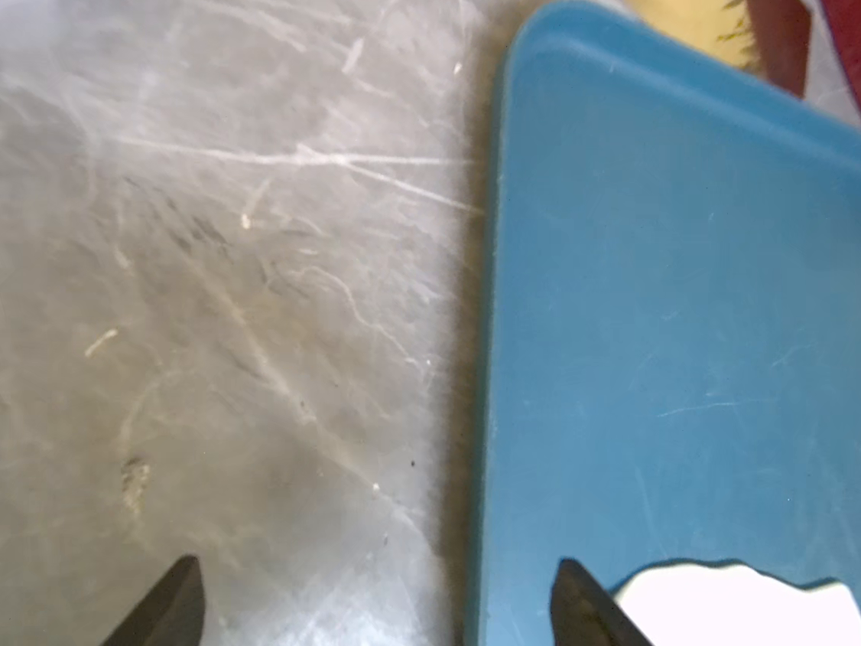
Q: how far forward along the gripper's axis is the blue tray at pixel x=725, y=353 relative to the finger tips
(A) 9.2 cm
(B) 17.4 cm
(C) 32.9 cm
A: A
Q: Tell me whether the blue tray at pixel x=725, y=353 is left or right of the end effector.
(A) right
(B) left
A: A
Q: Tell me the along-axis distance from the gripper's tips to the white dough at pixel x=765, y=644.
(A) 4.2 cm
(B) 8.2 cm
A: A
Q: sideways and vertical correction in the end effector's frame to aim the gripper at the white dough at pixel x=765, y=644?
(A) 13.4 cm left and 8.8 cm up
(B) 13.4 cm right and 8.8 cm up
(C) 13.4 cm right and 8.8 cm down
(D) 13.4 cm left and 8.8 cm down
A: C
